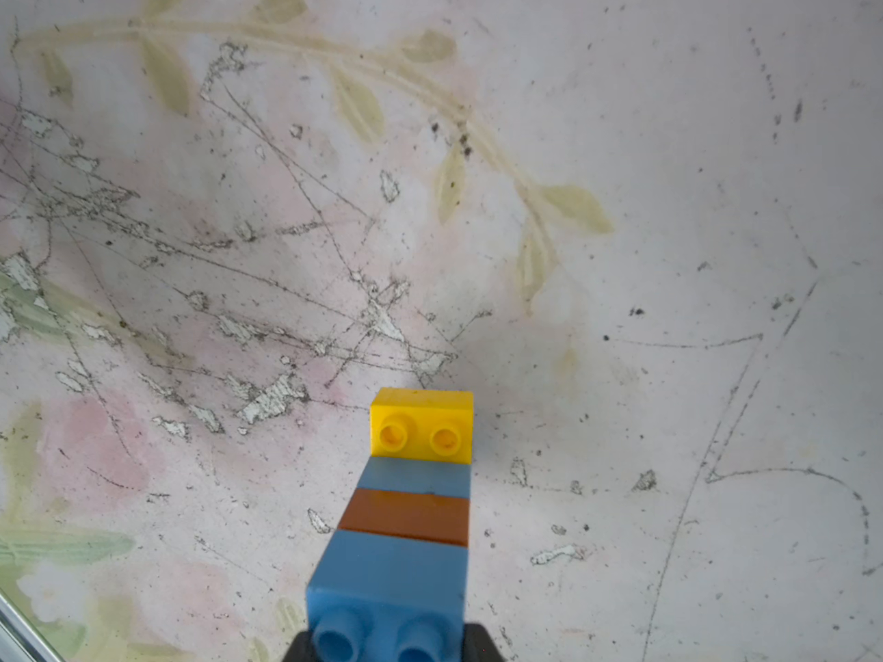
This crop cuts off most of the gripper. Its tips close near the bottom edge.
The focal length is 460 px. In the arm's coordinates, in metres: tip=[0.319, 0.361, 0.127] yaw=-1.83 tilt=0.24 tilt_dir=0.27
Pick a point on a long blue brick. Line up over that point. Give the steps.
Long blue brick: pixel (387, 588)
Going straight down, the gripper lands at: (386, 657)
Gap right in the image ≈ 0.000 m
Gap up in the image ≈ 0.018 m
Image right, in the arm's axes = (cos(yaw), sin(yaw)) = (cos(-1.83), sin(-1.83)) = (-0.256, -0.967)
Image up, in the arm's axes = (-sin(yaw), cos(yaw)) = (0.967, -0.256)
Move = gap right × image right + gap up × image up = 0.000 × (-0.256, -0.967) + 0.018 × (0.967, -0.256) = (0.017, -0.005) m
Goal = tip + move = (0.319, 0.361) + (0.017, -0.005) = (0.336, 0.356) m
Length of the move = √(0.017² + (-0.005)²) = 0.018 m
Lined up before moving (within 0.02 m)? 0.018 < 0.02, so yes
